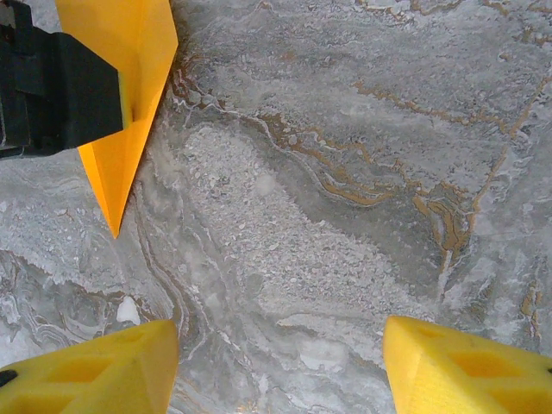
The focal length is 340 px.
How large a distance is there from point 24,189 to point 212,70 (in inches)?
8.07

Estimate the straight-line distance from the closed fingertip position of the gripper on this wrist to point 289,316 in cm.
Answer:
8.3

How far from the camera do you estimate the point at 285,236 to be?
17.9 cm

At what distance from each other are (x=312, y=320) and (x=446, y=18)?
0.517ft

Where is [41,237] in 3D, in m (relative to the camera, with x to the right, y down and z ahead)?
(-0.190, 0.024, 0.270)

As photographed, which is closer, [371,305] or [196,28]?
[371,305]

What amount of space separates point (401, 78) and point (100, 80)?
6.36 inches

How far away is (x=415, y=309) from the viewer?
14.9 centimetres

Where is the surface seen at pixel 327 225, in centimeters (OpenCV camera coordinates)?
(2.5, 0.9, 17.0)

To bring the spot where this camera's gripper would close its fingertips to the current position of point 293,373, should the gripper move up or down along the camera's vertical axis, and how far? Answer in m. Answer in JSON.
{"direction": "down", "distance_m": 0.049}

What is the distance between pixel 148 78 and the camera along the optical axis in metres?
0.222

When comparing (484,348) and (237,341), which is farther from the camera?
(237,341)

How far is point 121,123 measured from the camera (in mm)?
201

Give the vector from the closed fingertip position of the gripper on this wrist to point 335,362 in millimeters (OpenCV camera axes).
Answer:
(27, 39, 68)

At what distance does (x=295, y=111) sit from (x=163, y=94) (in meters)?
0.101

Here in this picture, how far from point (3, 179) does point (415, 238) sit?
347 mm

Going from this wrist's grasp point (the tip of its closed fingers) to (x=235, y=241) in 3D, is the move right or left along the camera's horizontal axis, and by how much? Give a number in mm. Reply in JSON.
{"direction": "left", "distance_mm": 25}

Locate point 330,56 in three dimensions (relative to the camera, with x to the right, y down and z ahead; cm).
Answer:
(2.9, -8.1, 17.9)

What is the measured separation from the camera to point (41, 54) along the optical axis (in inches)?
6.44

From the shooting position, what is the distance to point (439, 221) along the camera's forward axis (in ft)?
0.486

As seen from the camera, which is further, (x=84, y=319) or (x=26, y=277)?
(x=26, y=277)

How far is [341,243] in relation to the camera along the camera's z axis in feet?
0.544

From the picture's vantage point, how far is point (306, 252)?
0.568 ft

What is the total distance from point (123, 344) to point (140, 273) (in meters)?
0.155

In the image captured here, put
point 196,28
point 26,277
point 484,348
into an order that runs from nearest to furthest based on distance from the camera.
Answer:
point 484,348 → point 196,28 → point 26,277

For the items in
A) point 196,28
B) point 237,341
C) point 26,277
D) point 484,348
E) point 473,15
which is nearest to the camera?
point 484,348

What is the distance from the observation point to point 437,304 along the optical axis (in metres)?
0.145
